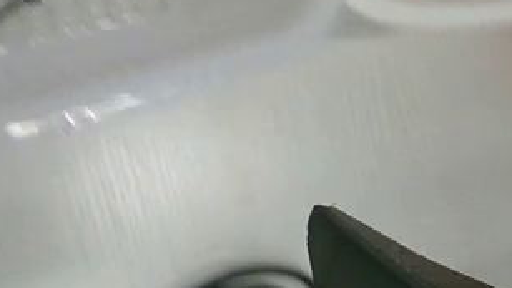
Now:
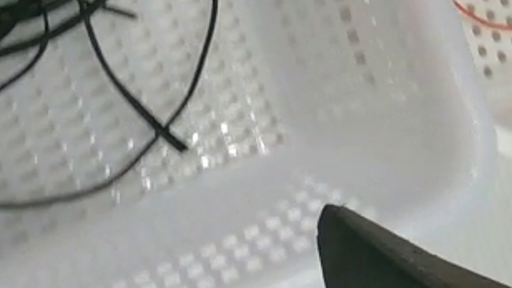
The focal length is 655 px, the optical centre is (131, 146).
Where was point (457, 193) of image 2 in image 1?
[309, 25]
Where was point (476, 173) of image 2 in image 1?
[326, 9]
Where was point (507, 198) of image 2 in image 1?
[366, 90]
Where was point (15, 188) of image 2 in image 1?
out of view
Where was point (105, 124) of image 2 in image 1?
out of view
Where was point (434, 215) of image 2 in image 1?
[286, 41]
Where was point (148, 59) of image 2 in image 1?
out of view
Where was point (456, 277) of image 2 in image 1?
on the gripper
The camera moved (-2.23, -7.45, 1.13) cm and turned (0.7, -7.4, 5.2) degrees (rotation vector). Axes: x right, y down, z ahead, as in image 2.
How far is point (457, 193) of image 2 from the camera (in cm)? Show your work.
Match in image 1: (309, 25)
Lens distortion: small
Without the rotation = (309, 25) rotated by (-0.7, 7.4, -5.2) degrees = (391, 8)
Shift in y = 8 - 193 = -185 px
Pixels from centre = 8 - 146 = -138 px
Depth = (focal length * move down - pixels from centre * move ahead) / shift = (655 * (-7.45) - (-138) * 1.13) / (-185) = (-4879.75 - (-155.94)) / (-185) = -4723.81 / (-185) = 25.5 cm
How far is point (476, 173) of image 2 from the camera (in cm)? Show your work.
Match in image 1: (326, 9)
Lens distortion: small
Without the rotation = (326, 9) rotated by (-0.7, 7.4, -5.2) degrees = (408, -11)
Shift in y = -11 - 173 = -184 px
Pixels from centre = -11 - 146 = -157 px
Depth = (focal length * move down - pixels from centre * move ahead) / shift = (655 * (-7.45) - (-157) * 1.13) / (-184) = (-4879.75 - (-177.41)) / (-184) = -4702.34 / (-184) = 25.6 cm
